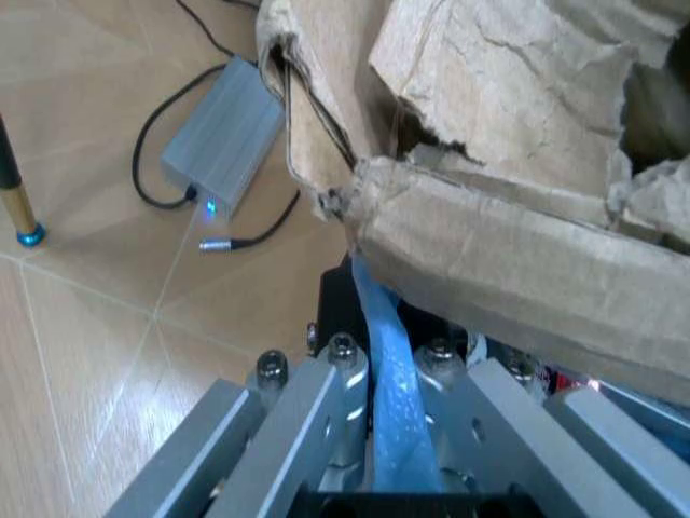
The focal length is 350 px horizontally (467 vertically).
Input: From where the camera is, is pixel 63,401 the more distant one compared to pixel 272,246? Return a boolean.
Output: False
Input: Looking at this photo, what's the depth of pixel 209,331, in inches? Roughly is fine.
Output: 22 inches
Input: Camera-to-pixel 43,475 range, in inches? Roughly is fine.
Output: 17 inches
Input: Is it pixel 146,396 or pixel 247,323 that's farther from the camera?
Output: Pixel 247,323
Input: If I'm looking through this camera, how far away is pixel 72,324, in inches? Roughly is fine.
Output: 20 inches
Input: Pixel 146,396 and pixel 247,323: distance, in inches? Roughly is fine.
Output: 6 inches
